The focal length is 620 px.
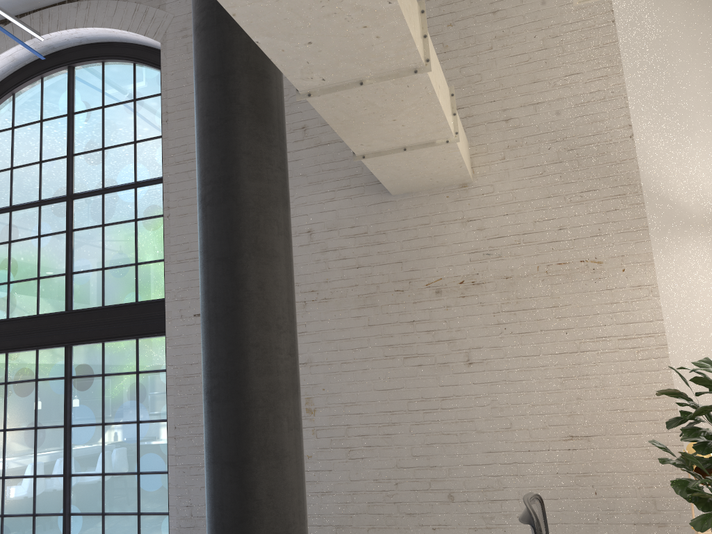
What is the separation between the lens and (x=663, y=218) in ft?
13.0

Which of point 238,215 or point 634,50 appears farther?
point 634,50

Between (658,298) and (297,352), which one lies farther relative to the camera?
(658,298)

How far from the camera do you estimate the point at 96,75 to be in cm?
598

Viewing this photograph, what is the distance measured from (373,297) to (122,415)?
2.53 m

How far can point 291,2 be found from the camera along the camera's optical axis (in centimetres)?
220

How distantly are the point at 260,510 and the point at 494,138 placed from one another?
2908 mm

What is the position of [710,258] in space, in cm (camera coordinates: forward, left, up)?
(385, -221, 11)

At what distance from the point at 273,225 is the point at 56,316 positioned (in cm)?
328

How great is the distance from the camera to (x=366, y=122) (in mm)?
3250

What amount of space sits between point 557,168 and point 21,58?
5.24 meters

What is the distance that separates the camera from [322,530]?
4.34 m

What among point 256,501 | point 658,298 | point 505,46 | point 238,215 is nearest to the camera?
point 256,501

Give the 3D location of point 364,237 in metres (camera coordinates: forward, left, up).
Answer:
(4.56, -0.06, 0.29)

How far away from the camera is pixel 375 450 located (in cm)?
431

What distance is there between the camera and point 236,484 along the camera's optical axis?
3.06 m

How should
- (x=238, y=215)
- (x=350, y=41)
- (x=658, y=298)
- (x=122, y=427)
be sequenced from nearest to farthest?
1. (x=350, y=41)
2. (x=238, y=215)
3. (x=658, y=298)
4. (x=122, y=427)

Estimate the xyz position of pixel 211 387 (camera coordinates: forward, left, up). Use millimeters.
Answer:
(3204, 753, -577)

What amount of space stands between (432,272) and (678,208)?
64.3 inches

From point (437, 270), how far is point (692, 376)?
1723 mm

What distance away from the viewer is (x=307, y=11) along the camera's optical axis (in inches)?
88.9

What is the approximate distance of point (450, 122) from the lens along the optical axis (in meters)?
3.45

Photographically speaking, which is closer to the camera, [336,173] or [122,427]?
[336,173]
